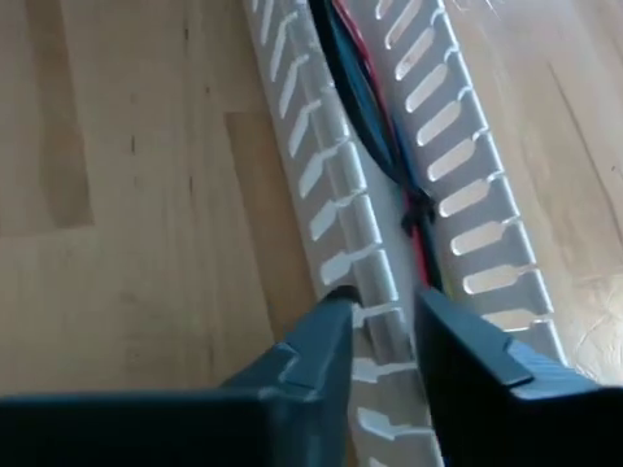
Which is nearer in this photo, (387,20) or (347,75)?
(347,75)

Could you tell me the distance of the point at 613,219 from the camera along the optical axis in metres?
0.196

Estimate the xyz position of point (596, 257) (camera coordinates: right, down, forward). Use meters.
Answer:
(0.133, 0.011, 0.185)

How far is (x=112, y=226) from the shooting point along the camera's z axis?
13.0 centimetres

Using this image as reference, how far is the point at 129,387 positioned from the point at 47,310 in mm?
30

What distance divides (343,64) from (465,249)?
75 millimetres

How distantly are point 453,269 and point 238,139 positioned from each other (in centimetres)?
8.7

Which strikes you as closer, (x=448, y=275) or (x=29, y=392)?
(x=29, y=392)

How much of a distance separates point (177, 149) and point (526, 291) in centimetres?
12.1

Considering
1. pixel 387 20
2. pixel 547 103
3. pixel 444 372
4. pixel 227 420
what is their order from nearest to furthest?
pixel 227 420 → pixel 444 372 → pixel 387 20 → pixel 547 103

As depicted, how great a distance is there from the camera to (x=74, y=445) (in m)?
0.037

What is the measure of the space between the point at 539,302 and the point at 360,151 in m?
0.076

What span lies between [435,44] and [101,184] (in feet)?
0.396

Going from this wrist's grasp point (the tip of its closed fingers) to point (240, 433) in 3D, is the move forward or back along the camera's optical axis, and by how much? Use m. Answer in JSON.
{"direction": "back", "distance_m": 0.072}

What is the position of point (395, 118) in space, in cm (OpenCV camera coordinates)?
(3.2, -4.3, 15.7)

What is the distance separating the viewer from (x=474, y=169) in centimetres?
13.7

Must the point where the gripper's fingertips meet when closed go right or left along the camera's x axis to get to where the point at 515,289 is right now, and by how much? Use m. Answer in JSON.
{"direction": "right", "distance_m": 0.046}

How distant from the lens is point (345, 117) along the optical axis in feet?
0.420

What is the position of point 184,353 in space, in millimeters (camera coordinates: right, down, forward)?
(-36, 35, 125)

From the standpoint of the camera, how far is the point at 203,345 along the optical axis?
0.127m

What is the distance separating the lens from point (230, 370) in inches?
5.01

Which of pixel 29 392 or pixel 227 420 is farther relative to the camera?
pixel 29 392

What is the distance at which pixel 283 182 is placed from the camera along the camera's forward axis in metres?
0.150

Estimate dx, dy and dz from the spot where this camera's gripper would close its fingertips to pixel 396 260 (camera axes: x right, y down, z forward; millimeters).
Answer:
(9, -10, 36)

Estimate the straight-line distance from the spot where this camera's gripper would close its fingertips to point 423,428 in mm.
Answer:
30

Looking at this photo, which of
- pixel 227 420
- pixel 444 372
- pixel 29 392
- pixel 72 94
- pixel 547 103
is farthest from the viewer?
pixel 547 103

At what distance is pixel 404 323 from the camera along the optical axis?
0.100m
